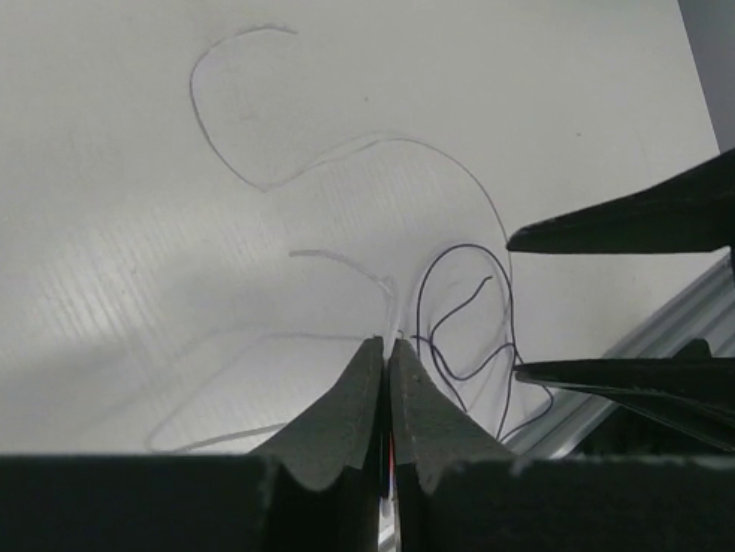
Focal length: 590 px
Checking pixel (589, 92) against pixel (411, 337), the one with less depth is pixel (411, 337).
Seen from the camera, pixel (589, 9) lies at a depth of 52 cm.
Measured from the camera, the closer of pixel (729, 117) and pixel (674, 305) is pixel (674, 305).
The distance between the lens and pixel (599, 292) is 50 cm.
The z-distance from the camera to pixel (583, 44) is 51 cm.
